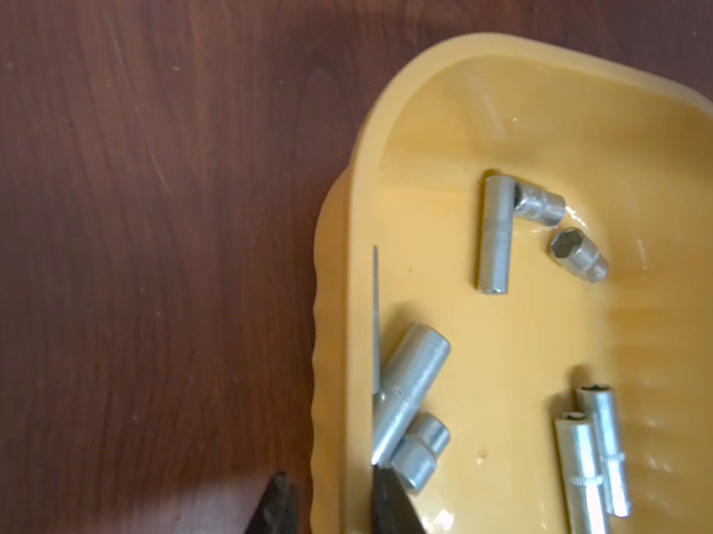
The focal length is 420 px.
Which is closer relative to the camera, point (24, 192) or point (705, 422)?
point (24, 192)

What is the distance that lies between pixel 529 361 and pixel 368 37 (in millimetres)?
144

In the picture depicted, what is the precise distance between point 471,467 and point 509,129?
4.79 inches

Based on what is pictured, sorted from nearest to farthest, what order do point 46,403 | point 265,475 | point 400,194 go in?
1. point 46,403
2. point 265,475
3. point 400,194

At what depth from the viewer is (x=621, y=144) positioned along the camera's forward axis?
6.62 inches

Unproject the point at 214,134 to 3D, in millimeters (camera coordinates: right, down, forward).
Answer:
(-50, -44, 142)

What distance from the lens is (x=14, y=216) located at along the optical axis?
0.118 metres

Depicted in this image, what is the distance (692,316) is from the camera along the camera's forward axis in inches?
6.93

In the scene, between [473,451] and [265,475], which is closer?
[265,475]

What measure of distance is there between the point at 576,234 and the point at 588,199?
0.017 metres

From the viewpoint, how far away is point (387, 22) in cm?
17.4

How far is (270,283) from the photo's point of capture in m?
0.147

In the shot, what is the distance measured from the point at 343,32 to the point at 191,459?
156mm

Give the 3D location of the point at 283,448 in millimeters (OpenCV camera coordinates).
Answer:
(-25, 57, 144)

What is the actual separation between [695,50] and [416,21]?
0.651 feet

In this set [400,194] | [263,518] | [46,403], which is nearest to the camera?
[263,518]

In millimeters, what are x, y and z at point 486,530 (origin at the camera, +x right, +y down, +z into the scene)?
(49, 93, 168)

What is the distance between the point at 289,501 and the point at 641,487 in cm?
17.0

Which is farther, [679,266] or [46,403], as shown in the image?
[679,266]

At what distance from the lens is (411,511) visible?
80 mm

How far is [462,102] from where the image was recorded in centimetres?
13.9

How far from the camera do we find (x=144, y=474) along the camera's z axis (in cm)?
12.8

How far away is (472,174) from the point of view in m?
0.177
